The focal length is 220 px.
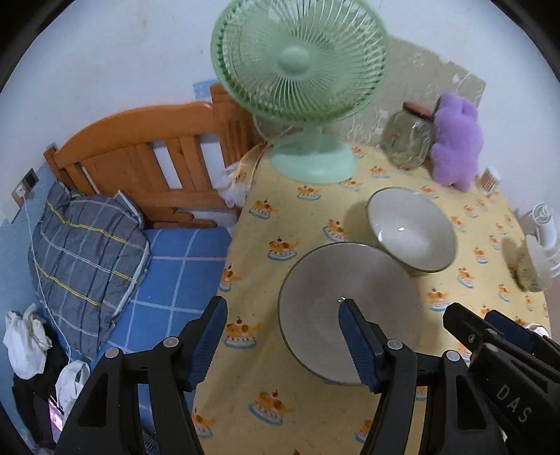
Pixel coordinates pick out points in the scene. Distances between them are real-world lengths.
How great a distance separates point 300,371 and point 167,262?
0.56 meters

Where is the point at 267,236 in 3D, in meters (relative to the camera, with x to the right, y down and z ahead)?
(-0.019, -0.010, 0.287)

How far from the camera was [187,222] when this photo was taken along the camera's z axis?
0.74 metres

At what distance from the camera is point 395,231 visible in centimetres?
25.8

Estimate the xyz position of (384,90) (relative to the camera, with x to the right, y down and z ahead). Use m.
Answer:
(0.218, -0.327, 0.333)

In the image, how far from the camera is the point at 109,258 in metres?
0.50

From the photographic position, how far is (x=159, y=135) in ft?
1.45

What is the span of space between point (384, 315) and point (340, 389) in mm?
89

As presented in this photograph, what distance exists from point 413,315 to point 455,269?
0.18m

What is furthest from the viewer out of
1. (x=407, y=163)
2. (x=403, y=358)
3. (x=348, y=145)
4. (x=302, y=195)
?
(x=348, y=145)

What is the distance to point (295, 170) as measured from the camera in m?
0.36

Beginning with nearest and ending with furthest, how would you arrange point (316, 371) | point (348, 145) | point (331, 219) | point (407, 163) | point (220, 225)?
point (316, 371), point (331, 219), point (407, 163), point (348, 145), point (220, 225)

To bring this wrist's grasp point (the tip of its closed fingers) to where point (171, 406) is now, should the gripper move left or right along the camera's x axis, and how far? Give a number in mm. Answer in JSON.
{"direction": "left", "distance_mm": 32}

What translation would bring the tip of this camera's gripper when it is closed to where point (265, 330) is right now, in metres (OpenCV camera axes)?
(-0.018, 0.057, 0.086)

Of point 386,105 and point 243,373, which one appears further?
point 386,105

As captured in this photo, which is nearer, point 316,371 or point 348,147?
point 316,371

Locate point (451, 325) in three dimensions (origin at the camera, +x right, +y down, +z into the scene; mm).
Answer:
(109, 52, 100)

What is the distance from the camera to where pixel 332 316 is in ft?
0.63

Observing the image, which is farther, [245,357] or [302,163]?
[302,163]

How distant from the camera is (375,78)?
0.587 ft

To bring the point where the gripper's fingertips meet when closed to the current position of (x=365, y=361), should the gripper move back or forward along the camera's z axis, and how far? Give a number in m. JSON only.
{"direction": "back", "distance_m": 0.058}

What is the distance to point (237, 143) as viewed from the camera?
0.45 m

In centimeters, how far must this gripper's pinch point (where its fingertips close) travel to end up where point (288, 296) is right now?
4.1

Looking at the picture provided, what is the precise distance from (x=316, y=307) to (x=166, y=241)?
2.036ft

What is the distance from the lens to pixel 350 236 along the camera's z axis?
0.29 metres

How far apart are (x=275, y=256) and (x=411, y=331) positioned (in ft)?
0.59

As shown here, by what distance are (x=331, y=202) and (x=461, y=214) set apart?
0.29 metres
